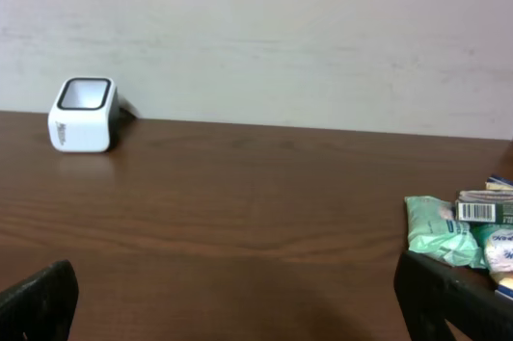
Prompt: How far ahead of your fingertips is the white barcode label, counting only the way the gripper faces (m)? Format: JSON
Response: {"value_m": 0.216}

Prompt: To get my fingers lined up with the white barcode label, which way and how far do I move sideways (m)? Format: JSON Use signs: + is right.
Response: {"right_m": 0.262}

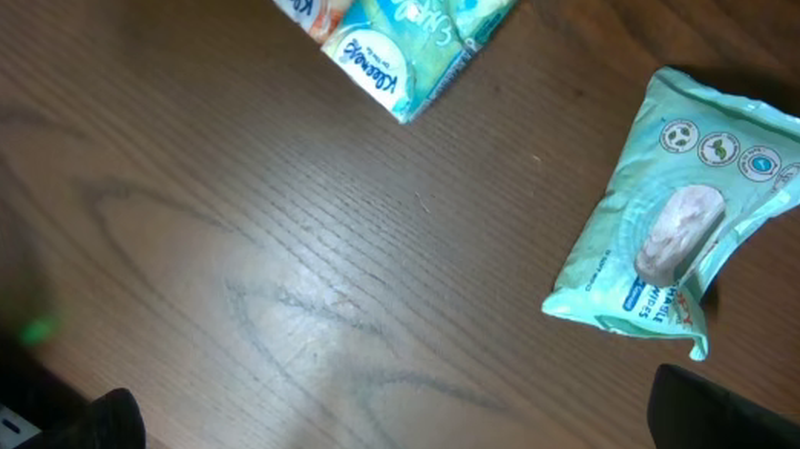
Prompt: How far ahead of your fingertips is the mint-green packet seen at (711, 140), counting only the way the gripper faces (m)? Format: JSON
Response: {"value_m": 0.129}

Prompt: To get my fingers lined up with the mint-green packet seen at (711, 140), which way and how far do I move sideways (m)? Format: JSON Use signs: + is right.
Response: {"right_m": 0.133}

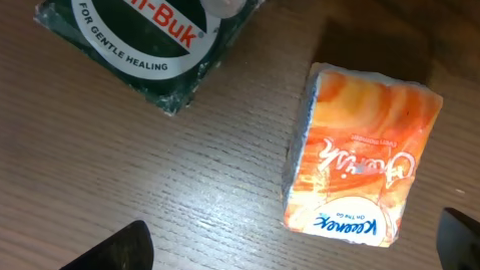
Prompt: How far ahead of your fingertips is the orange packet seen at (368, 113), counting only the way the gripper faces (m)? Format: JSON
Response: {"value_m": 0.046}

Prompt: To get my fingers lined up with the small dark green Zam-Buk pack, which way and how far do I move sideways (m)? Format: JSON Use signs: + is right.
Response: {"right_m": -0.052}

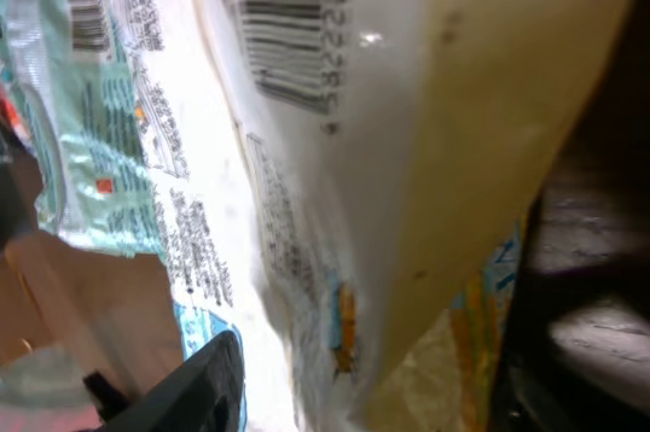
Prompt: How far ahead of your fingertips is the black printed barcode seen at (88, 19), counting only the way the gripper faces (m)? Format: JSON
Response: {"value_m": 0.068}

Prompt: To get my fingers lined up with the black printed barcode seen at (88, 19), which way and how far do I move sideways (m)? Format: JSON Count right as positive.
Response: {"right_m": -0.087}

